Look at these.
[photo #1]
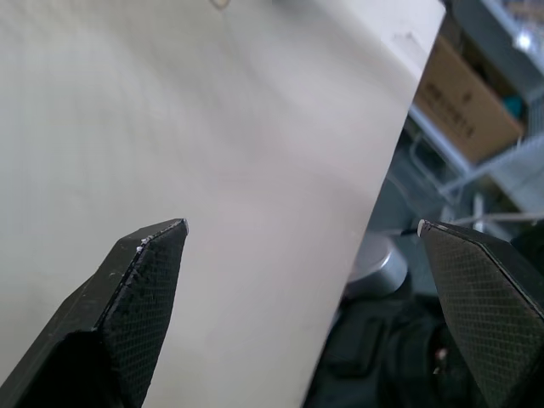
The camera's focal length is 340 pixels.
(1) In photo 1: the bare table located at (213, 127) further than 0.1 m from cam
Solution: yes
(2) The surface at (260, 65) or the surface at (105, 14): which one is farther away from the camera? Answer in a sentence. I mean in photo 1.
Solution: Between the surface at (260, 65) and the surface at (105, 14), the object deeper in the scene is the surface at (260, 65).
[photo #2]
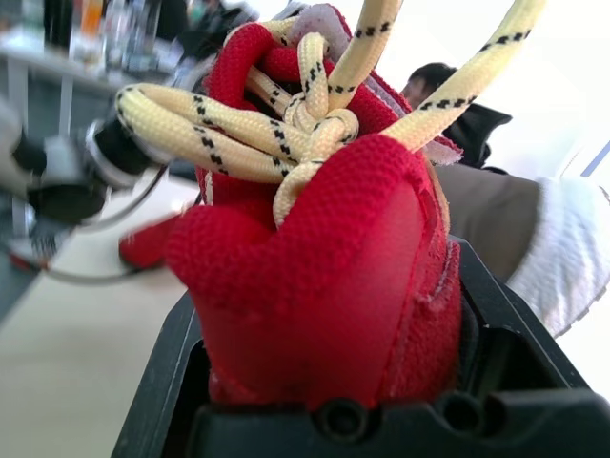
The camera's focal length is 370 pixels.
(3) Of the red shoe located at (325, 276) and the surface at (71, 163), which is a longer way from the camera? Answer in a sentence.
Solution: Seen from the camera, of the red shoe located at (325, 276) and the surface at (71, 163) the further one is the surface at (71, 163).
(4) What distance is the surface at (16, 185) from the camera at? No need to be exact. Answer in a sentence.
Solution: The camera depth at the surface at (16, 185) is 0.33 m.
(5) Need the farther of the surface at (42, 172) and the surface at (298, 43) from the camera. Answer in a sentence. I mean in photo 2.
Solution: Of the surface at (42, 172) and the surface at (298, 43), the more remote from the camera is the surface at (42, 172).
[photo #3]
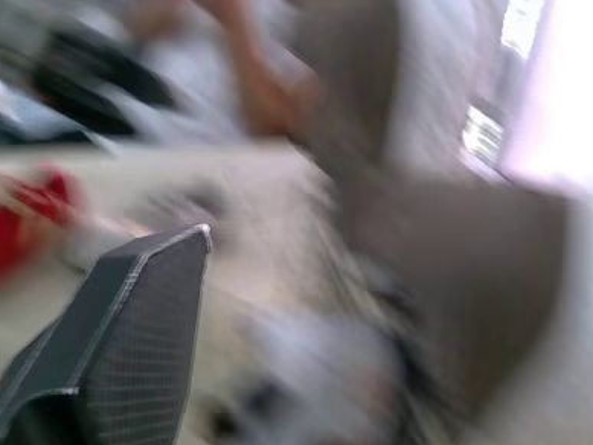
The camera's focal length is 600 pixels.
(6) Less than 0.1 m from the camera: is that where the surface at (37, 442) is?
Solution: yes
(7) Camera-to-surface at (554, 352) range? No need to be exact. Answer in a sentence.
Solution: The surface at (554, 352) lies at roughly 0.17 m from the camera.
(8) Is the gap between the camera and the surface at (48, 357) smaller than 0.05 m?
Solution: no
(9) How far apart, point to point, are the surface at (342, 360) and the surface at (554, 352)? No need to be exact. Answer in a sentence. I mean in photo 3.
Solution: As the crow flies, the surface at (342, 360) to the surface at (554, 352) is 0.09 m.
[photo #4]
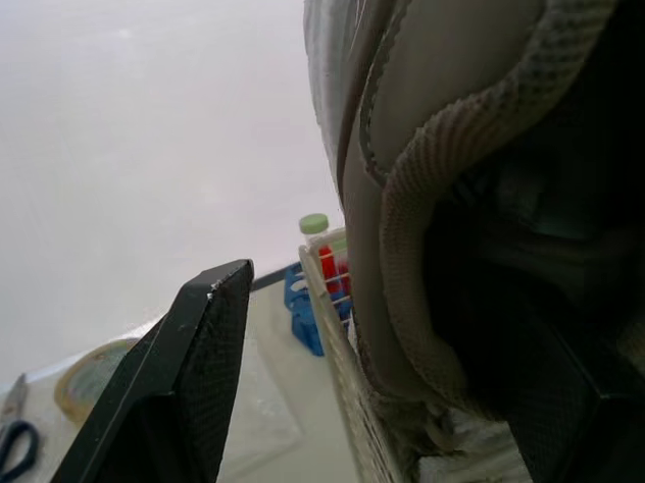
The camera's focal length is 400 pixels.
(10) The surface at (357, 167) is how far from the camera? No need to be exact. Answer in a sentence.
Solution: The distance from the camera to the surface at (357, 167) is 0.07 m.
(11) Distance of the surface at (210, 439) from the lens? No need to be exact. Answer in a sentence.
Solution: The picture puts the surface at (210, 439) at a depth of 0.07 m.
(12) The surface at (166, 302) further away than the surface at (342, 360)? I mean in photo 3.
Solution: no
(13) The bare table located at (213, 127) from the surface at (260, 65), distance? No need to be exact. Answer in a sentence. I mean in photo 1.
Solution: A straight line from the bare table located at (213, 127) to the surface at (260, 65) would be 0.08 m long.
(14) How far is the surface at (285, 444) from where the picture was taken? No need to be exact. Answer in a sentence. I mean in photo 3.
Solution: Along the camera's viewing axis, the surface at (285, 444) is 0.24 m out.
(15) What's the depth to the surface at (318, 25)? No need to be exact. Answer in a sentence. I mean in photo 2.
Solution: The distance from the camera to the surface at (318, 25) is 0.07 m.
